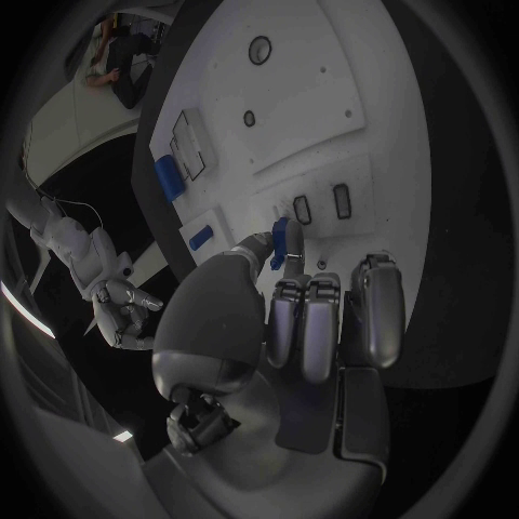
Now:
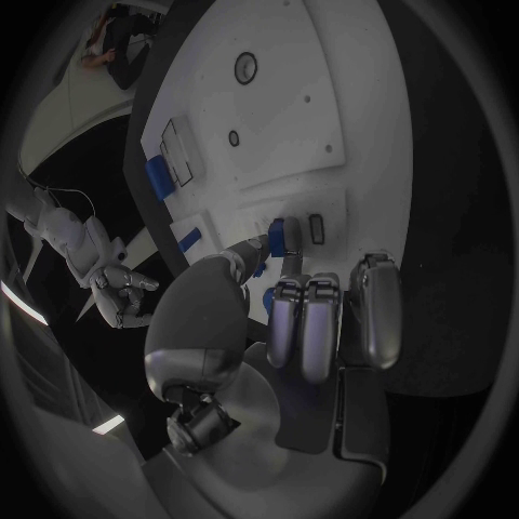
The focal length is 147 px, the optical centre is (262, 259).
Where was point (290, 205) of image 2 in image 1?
[312, 180]
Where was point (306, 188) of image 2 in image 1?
[327, 161]
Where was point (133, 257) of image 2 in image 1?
[139, 275]
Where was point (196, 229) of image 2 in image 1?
[207, 227]
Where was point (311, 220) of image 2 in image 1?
[336, 192]
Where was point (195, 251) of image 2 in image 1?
[205, 250]
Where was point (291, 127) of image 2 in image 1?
[309, 97]
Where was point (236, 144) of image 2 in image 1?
[251, 124]
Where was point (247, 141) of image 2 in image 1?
[262, 120]
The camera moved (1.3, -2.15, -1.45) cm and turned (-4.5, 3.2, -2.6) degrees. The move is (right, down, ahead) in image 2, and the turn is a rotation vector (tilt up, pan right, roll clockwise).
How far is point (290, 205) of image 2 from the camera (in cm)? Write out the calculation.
Match in image 1: (312, 180)
Lens distortion: too large to triangulate
Estimated depth ≈ 12.1 cm
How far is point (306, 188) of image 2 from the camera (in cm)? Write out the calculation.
Match in image 1: (327, 161)
Lens distortion: too large to triangulate
Estimated depth ≈ 11.3 cm
